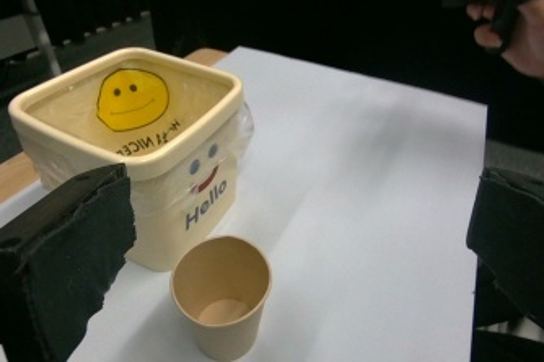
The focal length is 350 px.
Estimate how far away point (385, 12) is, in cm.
114.4
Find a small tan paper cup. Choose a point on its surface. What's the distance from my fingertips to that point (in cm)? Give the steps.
Where the fingertips would meet: pixel (297, 190), depth ≈ 11.4 cm
Small tan paper cup: pixel (220, 276), depth ≈ 30.5 cm
Forward = object depth - fingertip depth = 30.5 - 11.4 = 19.1 cm
Right of the fingertips ≈ -5.0 cm
Down from the fingertips ≈ 8.7 cm
Straight-line distance = √(forward² + right² + down²) = √(19.1² + (-5.0)² + 8.7²) = 21.6 cm
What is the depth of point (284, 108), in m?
0.593
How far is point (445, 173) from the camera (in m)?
0.480
